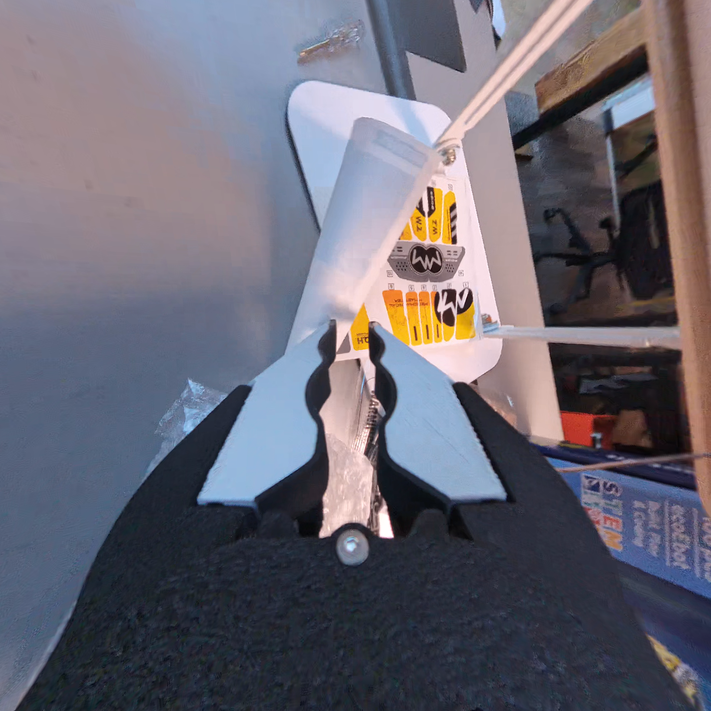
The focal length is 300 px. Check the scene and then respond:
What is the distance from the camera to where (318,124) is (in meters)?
0.181

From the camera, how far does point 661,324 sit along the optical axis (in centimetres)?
133.3

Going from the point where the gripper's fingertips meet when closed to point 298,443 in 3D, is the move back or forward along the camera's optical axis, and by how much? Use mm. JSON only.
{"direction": "back", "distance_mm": 77}

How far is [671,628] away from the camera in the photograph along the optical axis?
0.188m

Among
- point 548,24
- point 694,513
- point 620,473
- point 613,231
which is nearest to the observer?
point 548,24

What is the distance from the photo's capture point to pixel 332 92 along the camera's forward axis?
189 millimetres

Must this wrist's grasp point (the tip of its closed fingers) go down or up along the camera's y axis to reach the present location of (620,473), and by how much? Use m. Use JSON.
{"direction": "down", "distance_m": 0.101}

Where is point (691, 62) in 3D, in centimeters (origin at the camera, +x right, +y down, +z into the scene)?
(9.1, -7.9, 8.1)

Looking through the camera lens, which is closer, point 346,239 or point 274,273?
point 346,239

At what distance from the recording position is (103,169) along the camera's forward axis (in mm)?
126

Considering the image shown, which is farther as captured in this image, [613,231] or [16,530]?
[613,231]

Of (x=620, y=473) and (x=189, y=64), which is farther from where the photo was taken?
(x=620, y=473)

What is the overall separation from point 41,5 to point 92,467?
183 millimetres

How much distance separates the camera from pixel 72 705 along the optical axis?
37 millimetres

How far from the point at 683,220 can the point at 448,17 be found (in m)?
0.312

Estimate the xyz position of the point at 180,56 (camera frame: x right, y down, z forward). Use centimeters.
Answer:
(-8.4, -14.4, 14.4)

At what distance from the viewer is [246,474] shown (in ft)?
0.222

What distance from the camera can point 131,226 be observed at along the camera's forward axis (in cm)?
13.0

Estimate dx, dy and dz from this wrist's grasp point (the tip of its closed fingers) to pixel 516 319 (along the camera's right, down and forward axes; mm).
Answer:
(169, -24, 161)

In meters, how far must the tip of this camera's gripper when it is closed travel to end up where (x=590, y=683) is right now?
0.131

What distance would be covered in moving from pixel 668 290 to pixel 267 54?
2.211m

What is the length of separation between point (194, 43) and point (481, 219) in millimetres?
242

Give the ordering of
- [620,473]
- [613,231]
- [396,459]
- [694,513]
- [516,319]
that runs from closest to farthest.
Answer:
1. [396,459]
2. [694,513]
3. [620,473]
4. [516,319]
5. [613,231]

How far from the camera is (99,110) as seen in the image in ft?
0.413

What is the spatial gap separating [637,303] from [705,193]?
204.4cm

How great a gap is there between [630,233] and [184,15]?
2.077 metres

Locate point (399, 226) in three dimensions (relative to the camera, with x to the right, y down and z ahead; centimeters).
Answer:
(2.1, -6.1, 14.1)
